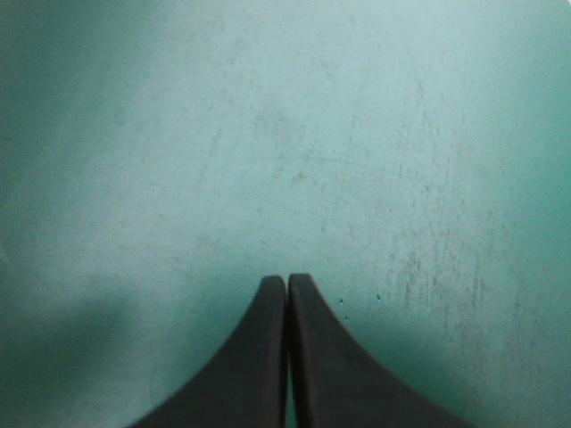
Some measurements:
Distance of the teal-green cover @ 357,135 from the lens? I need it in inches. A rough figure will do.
about 12 inches
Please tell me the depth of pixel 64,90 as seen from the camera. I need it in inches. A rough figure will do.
about 8 inches
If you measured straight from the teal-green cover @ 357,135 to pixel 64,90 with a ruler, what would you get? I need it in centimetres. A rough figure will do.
about 19 centimetres
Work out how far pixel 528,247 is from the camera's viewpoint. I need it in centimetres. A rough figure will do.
about 39 centimetres
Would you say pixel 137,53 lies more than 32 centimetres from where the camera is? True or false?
false
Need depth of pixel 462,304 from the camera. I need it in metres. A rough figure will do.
about 0.33 metres
